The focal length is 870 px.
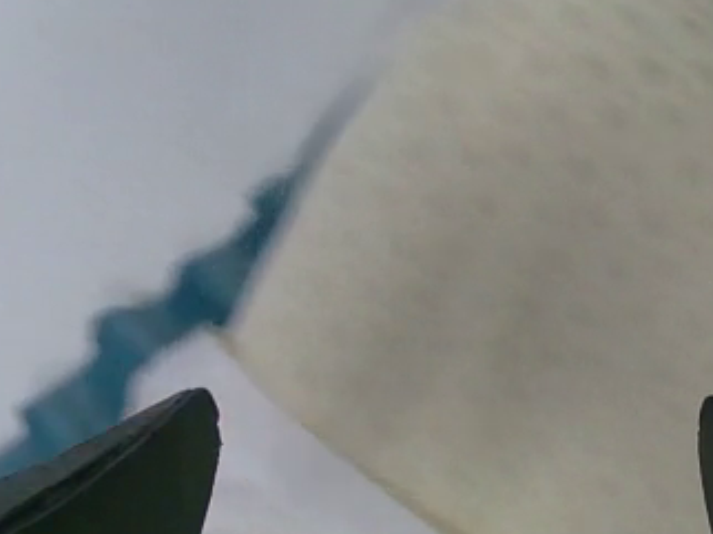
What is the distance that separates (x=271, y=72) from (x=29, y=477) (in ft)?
0.794

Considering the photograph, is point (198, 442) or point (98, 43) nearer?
point (198, 442)

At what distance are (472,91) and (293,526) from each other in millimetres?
140

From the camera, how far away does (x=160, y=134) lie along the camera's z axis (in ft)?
1.122

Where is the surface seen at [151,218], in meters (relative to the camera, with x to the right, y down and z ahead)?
(-0.076, -0.018, 0.344)

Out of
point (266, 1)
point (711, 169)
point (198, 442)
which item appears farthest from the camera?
point (266, 1)

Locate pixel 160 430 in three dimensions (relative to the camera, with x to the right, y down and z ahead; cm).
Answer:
(-2.8, 2.4, 12.9)

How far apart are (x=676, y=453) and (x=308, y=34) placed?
0.197 m

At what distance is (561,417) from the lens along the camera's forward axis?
245 mm

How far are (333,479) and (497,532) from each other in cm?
5.2

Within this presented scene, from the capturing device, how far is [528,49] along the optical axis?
240 millimetres

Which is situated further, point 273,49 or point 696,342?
point 273,49

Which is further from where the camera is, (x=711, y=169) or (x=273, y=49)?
(x=273, y=49)

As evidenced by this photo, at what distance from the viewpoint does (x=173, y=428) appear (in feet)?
0.438

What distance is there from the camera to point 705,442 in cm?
13.9

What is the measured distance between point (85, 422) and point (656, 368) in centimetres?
21.9

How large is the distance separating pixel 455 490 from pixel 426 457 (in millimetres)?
13

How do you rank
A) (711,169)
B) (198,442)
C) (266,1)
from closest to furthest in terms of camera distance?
(198,442) → (711,169) → (266,1)

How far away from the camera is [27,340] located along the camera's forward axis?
362 mm

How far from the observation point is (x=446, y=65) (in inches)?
9.78

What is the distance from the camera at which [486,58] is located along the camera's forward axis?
244 mm

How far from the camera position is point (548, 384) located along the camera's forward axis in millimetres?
244

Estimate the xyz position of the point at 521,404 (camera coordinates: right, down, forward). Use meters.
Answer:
(0.048, 0.040, 0.247)
